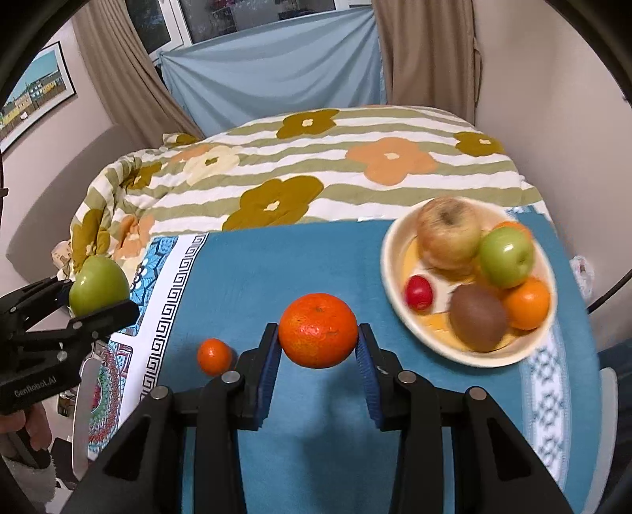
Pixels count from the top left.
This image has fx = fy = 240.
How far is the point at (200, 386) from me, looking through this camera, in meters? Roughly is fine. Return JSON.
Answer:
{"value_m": 0.21}
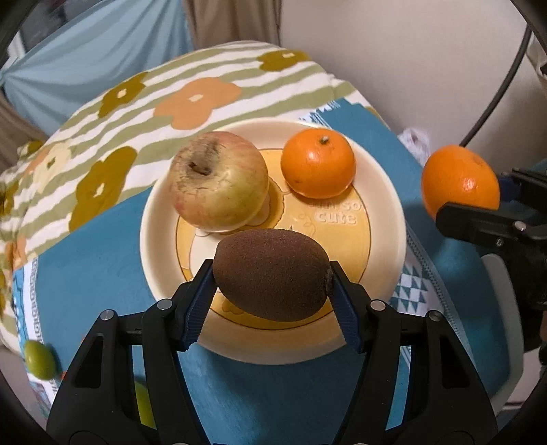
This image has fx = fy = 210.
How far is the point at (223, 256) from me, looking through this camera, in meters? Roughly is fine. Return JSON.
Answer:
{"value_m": 0.10}
